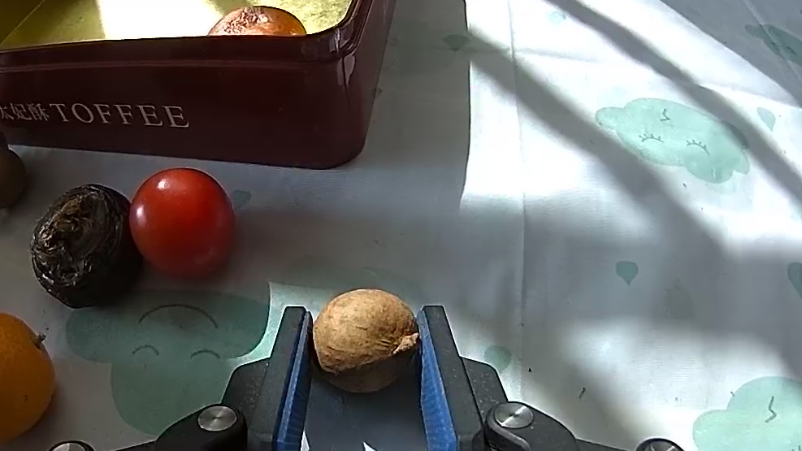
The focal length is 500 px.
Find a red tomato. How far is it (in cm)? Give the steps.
Location: (182, 217)
Endpoints: (182, 168), (182, 278)
Size in the image = 278 - 168 = 110 px
Actual size ~ 3.0 cm
Depth = focal length * actual size / size in the image = 500 * 3.0 / 110 = 13.6 cm
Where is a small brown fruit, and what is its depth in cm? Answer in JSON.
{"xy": [366, 334], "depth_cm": 10.7}
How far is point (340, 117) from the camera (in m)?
0.15
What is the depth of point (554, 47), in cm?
20.7
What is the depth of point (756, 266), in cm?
13.2
